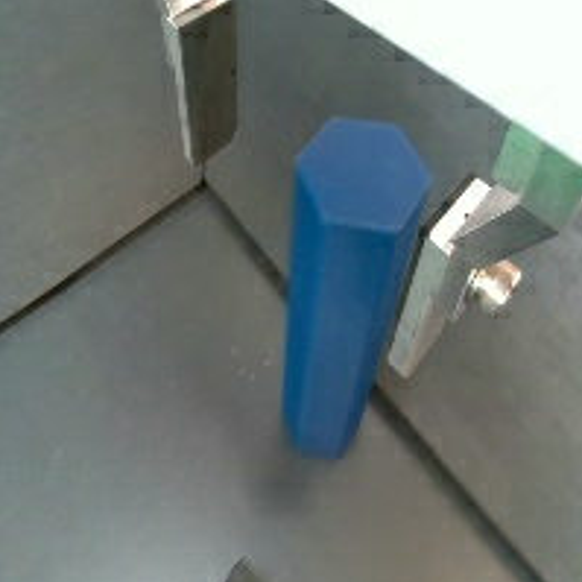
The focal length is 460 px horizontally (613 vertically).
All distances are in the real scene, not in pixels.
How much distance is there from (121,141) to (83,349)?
12.0 centimetres

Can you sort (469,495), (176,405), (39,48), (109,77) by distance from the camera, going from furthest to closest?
(109,77)
(39,48)
(176,405)
(469,495)

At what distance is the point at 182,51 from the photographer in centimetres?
12.6

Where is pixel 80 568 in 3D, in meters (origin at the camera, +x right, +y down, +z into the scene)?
(-0.115, 0.114, 0.239)

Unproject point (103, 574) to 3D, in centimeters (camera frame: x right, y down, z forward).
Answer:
(-10.2, 11.6, 23.8)

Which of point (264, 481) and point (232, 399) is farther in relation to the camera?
point (232, 399)

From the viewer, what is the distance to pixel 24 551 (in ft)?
0.791

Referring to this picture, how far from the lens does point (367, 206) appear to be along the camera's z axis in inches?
6.49

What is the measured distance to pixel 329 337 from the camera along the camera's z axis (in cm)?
20.1

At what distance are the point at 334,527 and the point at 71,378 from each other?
0.602 ft

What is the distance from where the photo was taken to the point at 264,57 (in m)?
0.349

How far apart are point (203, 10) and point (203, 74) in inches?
0.52

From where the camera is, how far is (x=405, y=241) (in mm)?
171

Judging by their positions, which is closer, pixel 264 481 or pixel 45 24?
pixel 264 481

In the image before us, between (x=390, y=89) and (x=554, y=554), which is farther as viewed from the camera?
(x=390, y=89)

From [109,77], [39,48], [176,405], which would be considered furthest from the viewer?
[109,77]

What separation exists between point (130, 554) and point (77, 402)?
0.085 meters

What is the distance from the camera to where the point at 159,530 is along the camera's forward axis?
251mm

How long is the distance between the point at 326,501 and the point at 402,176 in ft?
0.510

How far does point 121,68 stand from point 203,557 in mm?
263

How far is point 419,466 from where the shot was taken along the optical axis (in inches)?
10.94

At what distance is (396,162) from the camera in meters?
0.177

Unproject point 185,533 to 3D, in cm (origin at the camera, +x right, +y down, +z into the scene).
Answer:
(-6.0, 10.3, 25.1)
